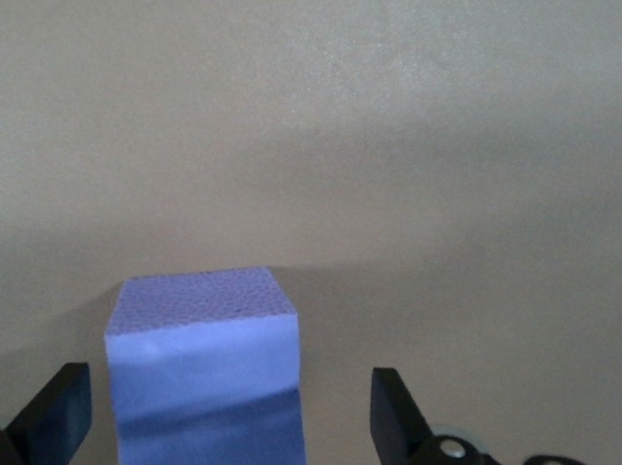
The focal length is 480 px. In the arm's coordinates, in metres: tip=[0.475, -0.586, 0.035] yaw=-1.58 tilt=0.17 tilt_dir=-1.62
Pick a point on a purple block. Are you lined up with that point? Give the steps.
Purple block: pixel (205, 394)
Going straight down, the gripper lands at: (231, 390)
Gap right in the picture ~ -0.010 m
Gap up in the picture ~ 0.009 m
Picture right, in the arm's axes = (cos(yaw), sin(yaw)) = (cos(-1.58), sin(-1.58)) = (-0.009, -1.000)
Picture up, in the arm's axes = (-sin(yaw), cos(yaw)) = (1.000, -0.009)
Move = gap right * picture right + gap up * picture up = -0.010 * (-0.009, -1.000) + 0.009 * (1.000, -0.009) = (0.009, 0.010) m
Goal = tip + move = (0.475, -0.586) + (0.009, 0.010) = (0.484, -0.576) m
Length of the move = sqrt(0.009**2 + 0.010**2) = 0.013 m
Lined up (within 0.02 m)? 0.013 < 0.02, so yes
